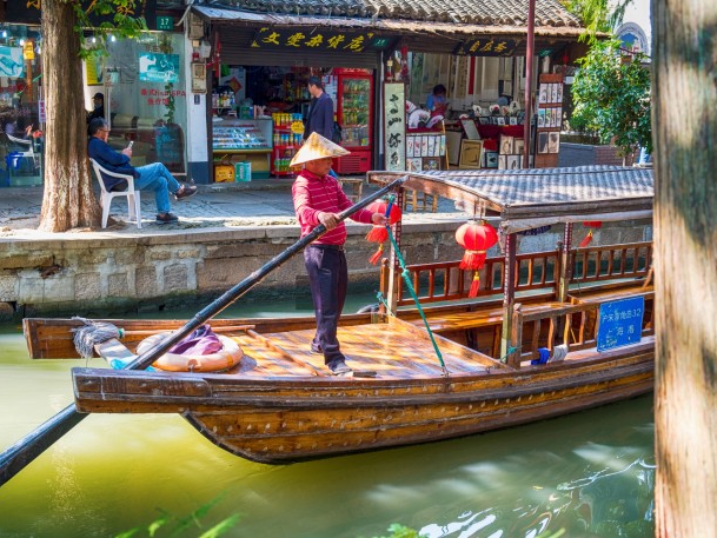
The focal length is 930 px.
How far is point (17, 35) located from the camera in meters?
11.9

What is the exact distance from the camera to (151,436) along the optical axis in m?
6.78

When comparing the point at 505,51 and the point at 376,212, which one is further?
the point at 505,51

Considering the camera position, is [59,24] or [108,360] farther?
[59,24]

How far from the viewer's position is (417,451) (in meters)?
6.58

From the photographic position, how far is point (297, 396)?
5.59m

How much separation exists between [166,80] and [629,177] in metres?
7.55

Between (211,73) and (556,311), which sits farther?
(211,73)

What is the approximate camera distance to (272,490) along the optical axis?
234 inches

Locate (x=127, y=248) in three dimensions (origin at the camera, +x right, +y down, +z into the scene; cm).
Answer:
(-241, -21, 969)

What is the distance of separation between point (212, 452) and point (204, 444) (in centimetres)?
18

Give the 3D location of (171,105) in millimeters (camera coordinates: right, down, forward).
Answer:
(-2657, -2323, 13193)

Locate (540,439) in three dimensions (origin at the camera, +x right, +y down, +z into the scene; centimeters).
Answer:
(138, 129, 704)

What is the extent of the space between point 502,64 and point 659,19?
606 inches

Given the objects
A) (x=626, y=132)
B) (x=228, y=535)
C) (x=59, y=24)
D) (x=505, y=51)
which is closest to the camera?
(x=228, y=535)

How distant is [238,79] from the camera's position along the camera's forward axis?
14274 mm

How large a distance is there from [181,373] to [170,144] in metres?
8.56

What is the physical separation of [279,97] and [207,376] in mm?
9784

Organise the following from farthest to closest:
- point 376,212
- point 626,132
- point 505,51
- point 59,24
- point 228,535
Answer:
point 505,51 → point 626,132 → point 59,24 → point 376,212 → point 228,535

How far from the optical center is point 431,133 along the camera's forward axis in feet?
48.1

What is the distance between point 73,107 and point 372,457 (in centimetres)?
540

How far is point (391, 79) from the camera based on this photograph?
14.3 meters

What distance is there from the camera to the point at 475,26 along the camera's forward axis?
1447 centimetres
